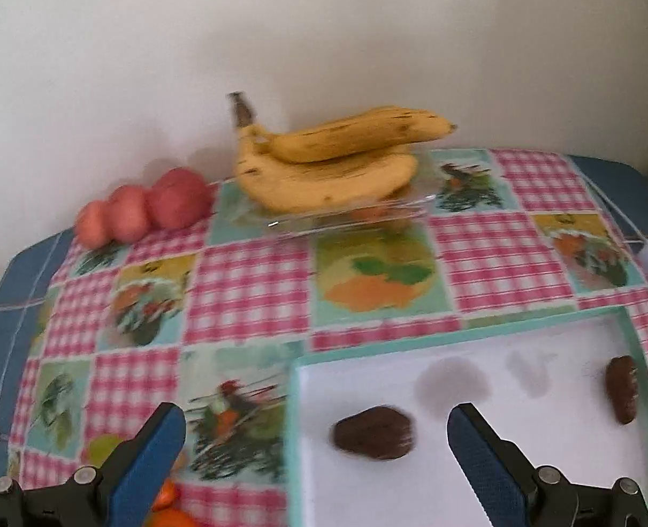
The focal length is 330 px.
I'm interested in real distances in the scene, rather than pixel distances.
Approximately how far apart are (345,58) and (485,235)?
0.25 meters

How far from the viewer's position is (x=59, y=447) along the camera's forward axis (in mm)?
227

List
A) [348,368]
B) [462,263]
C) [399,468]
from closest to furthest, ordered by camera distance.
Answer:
[399,468], [348,368], [462,263]

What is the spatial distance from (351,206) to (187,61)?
0.28 meters

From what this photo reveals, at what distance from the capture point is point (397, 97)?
36.8 cm

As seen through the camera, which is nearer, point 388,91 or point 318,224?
point 318,224

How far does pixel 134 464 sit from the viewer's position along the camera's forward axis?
0.203 feet

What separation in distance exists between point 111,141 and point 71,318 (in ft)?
0.85

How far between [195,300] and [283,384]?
0.13 m

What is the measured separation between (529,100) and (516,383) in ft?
1.22

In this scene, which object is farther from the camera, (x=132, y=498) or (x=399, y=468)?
(x=399, y=468)

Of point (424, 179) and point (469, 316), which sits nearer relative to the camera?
point (469, 316)

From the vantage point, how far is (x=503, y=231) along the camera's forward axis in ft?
1.01

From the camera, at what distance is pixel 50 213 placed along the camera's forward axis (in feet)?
1.50

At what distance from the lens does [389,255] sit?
307 mm

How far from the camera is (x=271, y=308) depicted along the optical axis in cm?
28.8

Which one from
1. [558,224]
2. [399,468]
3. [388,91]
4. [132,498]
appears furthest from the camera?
[388,91]

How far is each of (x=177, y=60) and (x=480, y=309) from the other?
1.404 ft

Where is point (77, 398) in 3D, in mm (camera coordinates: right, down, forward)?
(-272, 137, 263)

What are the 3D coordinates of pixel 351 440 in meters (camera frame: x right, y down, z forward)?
(0.018, 0.113, 0.190)

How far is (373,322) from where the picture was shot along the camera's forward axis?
262 mm

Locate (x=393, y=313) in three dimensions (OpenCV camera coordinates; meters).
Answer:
(0.058, 0.040, 0.265)

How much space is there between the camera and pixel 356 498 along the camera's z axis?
180mm
